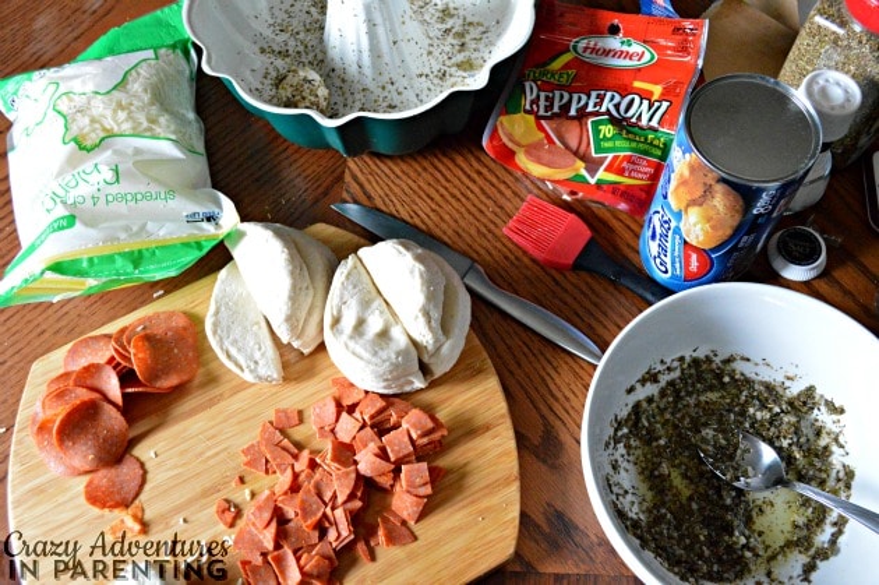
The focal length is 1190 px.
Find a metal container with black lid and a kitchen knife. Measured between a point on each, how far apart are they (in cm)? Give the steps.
Metal container with black lid: pixel (727, 178), depth: about 59.6 cm
Kitchen knife: pixel (476, 281), depth: about 70.6 cm
Difference in the image plane: about 13.3 cm
Depth difference = 70.6 - 59.6 = 11.0 cm
Distance = sqrt(difference in the image plane^2 + depth difference^2) = sqrt(13.3^2 + 11.0^2) = 17.3 cm
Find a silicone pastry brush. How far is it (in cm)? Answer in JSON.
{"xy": [572, 246], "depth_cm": 71.1}
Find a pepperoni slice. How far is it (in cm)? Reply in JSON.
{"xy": [91, 434], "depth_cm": 67.1}
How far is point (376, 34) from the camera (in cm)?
73.6
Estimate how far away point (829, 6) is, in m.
0.66
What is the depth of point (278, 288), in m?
0.67
